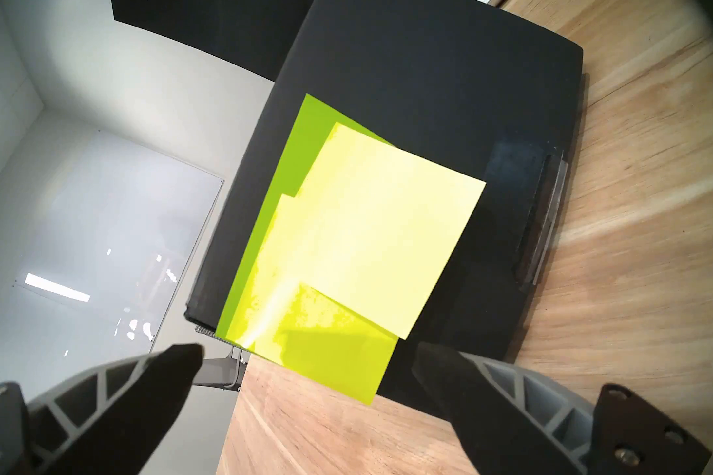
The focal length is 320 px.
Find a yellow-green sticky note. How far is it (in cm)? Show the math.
Position in the image: (390, 211)
Endpoints: (335, 300), (409, 153)
Apparent size = sqrt((409 - 335)**2 + (300 - 153)**2) = 165 px
True size ~ 7.6 cm
Distance = focal length * true size / apparent size = 320 * 7.6 / 165 = 14.7 cm
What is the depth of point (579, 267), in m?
0.13
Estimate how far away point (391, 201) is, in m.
0.14
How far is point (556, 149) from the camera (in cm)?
14.1
